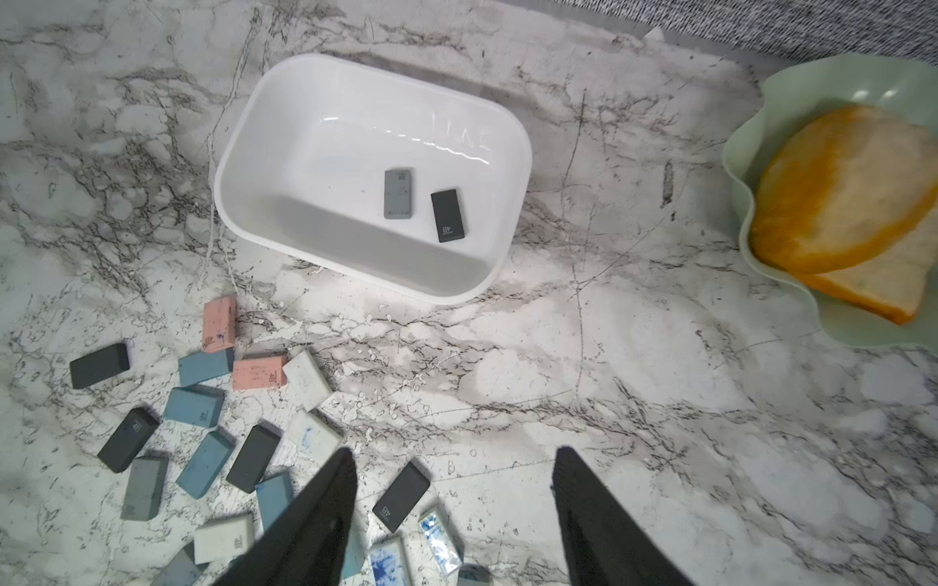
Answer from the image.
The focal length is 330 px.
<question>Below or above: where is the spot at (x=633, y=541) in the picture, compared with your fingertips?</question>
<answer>Below</answer>
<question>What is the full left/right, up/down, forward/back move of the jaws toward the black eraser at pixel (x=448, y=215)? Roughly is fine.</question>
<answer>Left 0 inches / up 0 inches / forward 10 inches</answer>
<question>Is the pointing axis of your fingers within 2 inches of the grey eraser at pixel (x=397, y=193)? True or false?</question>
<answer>False</answer>
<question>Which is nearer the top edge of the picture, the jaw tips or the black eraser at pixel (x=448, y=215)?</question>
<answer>The black eraser at pixel (x=448, y=215)</answer>
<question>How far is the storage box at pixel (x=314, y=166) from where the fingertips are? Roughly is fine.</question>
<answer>About 13 inches</answer>
